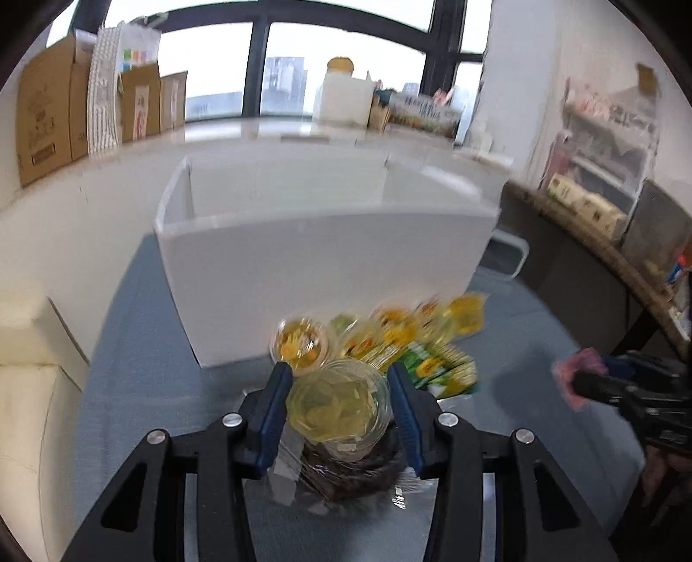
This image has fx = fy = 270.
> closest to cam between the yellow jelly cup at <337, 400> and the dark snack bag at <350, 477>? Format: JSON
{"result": "yellow jelly cup"}
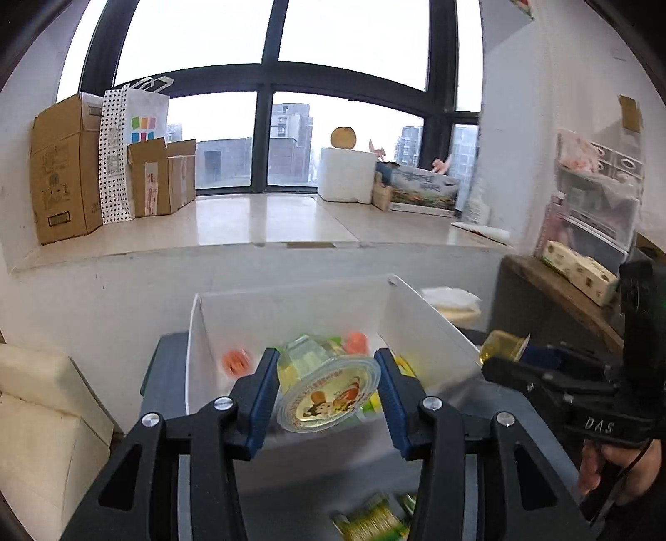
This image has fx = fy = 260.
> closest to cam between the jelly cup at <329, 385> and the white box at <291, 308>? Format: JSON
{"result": "jelly cup"}
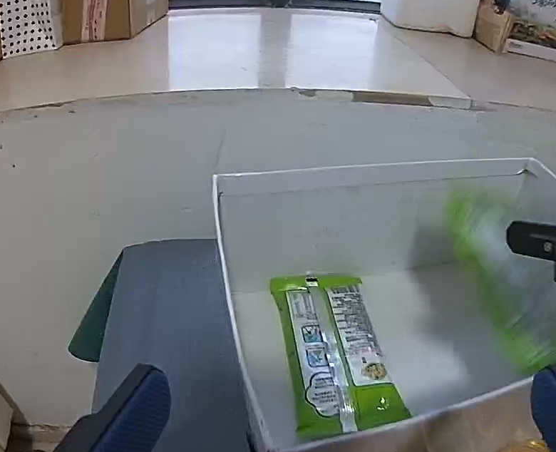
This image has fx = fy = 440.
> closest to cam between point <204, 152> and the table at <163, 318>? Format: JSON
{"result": "table at <163, 318>"}
